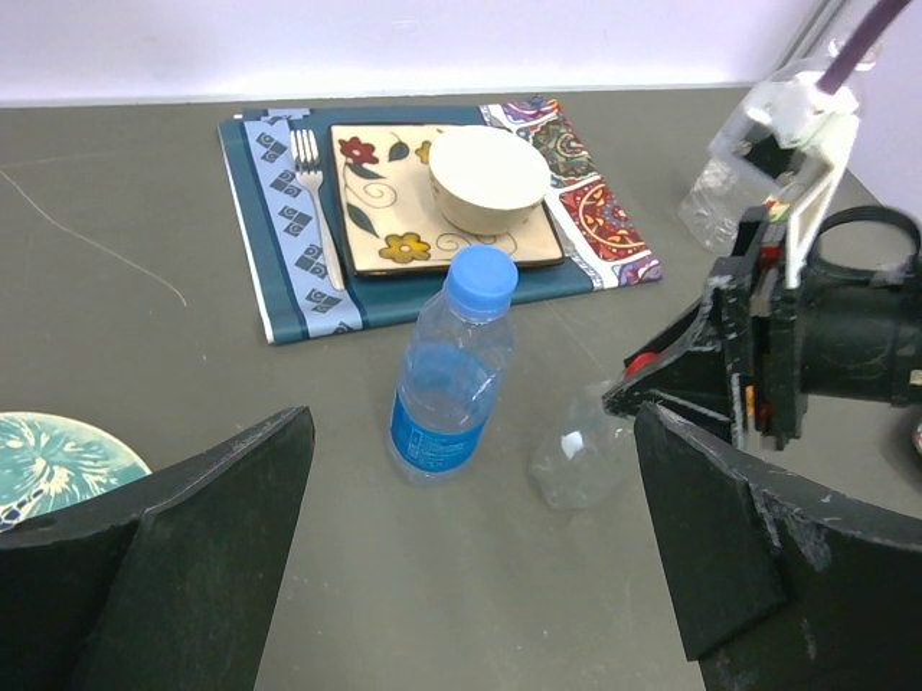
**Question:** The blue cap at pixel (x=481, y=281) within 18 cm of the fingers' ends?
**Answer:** yes

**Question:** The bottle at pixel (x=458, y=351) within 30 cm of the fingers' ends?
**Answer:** yes

